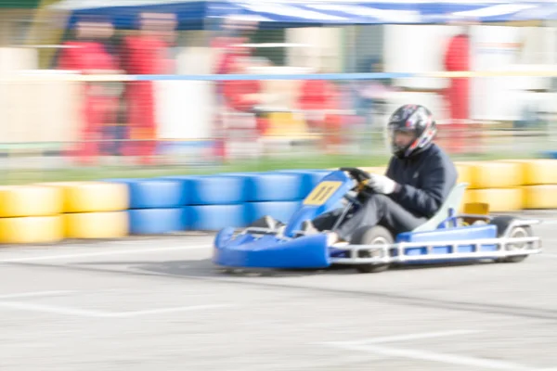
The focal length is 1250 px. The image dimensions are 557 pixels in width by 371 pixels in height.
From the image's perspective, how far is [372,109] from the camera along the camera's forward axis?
41.4 ft

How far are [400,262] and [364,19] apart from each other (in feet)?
24.9

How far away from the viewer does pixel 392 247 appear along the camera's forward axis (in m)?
7.85

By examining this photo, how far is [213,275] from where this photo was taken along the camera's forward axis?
7.99 metres

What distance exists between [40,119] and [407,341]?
607 cm

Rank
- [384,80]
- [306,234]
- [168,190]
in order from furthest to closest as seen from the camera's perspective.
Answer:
[384,80], [168,190], [306,234]

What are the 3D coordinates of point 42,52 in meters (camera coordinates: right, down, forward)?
(-2.35, -1.33, 12.47)

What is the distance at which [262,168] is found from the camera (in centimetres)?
1188

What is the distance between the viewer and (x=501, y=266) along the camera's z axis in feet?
27.4

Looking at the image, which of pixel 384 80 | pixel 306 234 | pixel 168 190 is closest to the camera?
pixel 306 234

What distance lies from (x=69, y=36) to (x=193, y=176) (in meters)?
2.69

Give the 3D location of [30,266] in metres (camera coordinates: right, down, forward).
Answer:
(-1.69, 0.55, 8.53)

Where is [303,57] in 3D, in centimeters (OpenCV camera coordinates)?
(26, -135, 1318)

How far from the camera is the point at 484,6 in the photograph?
15930mm

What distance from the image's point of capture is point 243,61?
491 inches

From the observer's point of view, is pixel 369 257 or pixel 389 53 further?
pixel 389 53

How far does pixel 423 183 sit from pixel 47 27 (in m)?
7.50

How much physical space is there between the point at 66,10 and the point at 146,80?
3574 millimetres

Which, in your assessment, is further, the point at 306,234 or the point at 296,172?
the point at 296,172

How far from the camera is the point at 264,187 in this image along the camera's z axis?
424 inches

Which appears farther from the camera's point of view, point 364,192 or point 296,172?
point 296,172

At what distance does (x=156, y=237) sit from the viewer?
1030 cm

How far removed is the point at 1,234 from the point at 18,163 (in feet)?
3.69
